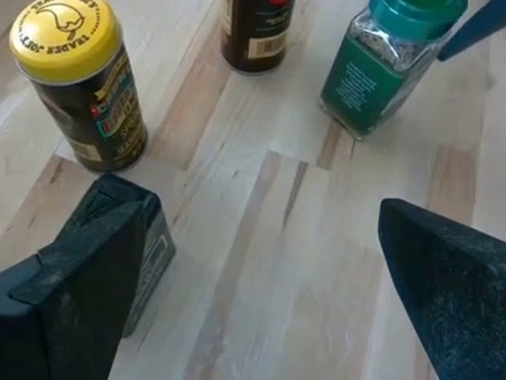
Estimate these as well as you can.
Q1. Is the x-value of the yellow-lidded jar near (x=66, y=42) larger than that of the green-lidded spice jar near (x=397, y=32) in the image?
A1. no

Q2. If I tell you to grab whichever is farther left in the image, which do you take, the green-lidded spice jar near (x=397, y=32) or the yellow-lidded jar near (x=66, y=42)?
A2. the yellow-lidded jar

